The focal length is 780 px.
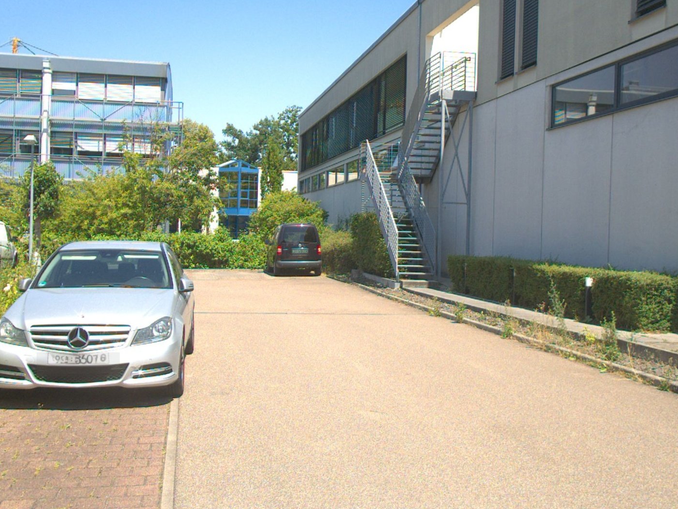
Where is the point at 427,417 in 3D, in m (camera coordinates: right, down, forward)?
(0.78, 1.36, 6.91)

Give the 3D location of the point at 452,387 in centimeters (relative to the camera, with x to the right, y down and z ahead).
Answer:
(120, 135, 839)

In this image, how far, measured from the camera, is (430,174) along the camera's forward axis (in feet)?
85.1

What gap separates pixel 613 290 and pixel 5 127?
120 ft

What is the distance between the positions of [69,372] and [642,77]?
14.8 m

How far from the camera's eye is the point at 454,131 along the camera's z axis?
23.9 metres

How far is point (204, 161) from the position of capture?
3615 centimetres

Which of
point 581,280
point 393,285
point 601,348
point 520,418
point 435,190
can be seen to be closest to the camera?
point 520,418

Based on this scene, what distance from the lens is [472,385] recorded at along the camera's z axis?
8562 millimetres

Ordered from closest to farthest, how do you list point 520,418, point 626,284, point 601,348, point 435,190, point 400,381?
point 520,418 < point 400,381 < point 601,348 < point 626,284 < point 435,190

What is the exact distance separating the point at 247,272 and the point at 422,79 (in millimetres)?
11237

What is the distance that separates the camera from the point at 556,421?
22.8 feet

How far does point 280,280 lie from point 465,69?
31.0 feet

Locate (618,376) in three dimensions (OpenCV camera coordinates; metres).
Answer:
(3.27, 1.36, 9.28)

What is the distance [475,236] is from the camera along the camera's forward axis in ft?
72.7

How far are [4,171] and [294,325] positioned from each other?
32.5 metres

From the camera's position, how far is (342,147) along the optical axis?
4225cm

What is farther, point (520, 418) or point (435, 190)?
point (435, 190)

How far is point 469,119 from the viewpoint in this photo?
2261 centimetres

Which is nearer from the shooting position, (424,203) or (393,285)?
(393,285)

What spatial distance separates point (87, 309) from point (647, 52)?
37.1ft

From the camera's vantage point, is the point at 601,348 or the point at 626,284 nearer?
the point at 601,348

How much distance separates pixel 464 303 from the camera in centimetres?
1655
